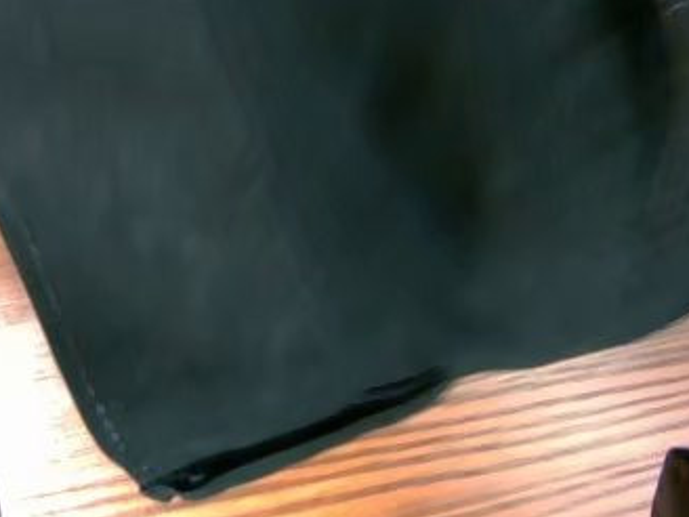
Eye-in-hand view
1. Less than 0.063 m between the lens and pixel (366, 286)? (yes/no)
No
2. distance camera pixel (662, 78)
0.141 m
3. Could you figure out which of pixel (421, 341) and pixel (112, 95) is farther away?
Pixel (421, 341)
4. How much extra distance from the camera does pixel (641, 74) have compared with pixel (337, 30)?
0.023 m
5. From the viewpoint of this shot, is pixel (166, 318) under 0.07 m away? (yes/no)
No
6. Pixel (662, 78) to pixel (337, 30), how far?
0.072 m
